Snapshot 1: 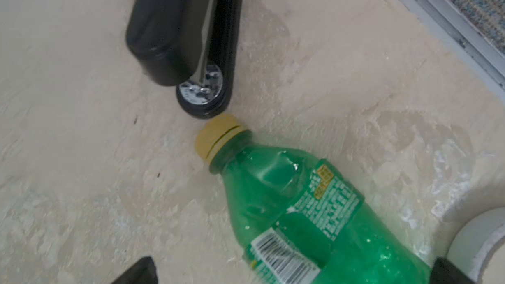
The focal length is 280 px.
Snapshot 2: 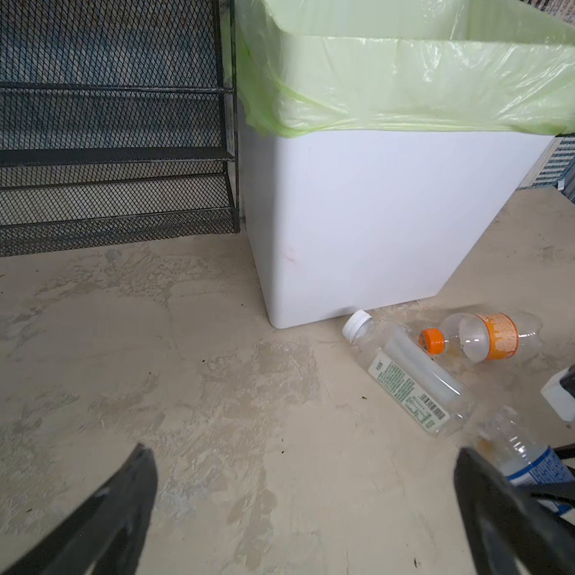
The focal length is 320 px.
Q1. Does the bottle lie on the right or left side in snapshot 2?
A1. Right

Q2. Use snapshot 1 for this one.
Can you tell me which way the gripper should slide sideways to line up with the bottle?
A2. Right

